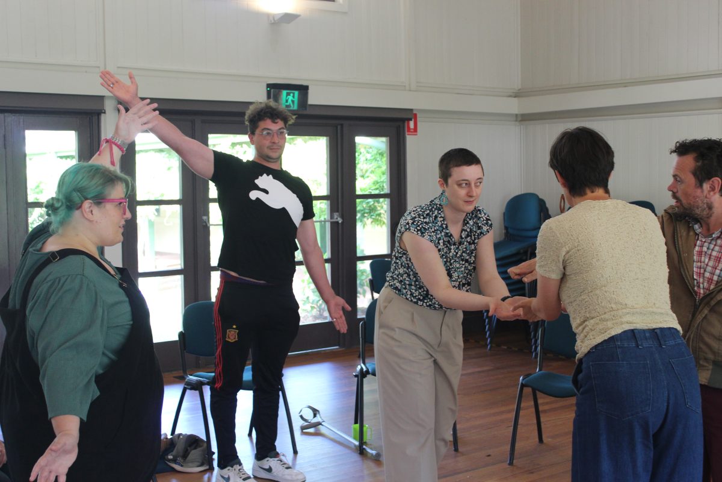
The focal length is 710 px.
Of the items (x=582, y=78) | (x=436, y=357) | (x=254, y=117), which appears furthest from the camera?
(x=582, y=78)

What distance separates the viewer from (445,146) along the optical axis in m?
7.31

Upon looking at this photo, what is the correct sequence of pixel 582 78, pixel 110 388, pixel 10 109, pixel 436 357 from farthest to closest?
pixel 582 78 → pixel 10 109 → pixel 436 357 → pixel 110 388

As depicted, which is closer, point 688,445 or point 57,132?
point 688,445

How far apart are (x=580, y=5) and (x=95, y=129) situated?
479cm

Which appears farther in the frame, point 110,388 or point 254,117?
point 254,117

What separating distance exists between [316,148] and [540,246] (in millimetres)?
4573

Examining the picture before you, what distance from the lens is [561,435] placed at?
4.32m

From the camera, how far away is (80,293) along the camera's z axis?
189cm

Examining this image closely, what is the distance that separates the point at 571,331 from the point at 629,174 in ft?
10.5

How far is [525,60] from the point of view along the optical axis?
25.3ft

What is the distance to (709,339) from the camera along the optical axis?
2406 millimetres

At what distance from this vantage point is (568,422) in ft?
15.0

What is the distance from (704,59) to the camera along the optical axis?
628 centimetres

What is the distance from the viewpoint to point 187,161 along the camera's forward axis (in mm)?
3320

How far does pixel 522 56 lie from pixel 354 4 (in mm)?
2167

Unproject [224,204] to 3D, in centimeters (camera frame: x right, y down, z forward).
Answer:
(-66, -17, 341)

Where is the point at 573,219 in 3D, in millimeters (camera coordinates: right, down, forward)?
(636, -66, 2131)

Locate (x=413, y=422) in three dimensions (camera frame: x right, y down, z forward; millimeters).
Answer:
(210, 732, 2875)

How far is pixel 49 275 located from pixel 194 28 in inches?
172

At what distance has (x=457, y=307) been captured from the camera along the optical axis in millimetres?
2762

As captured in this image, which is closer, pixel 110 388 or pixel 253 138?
pixel 110 388

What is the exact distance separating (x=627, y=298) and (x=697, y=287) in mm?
518
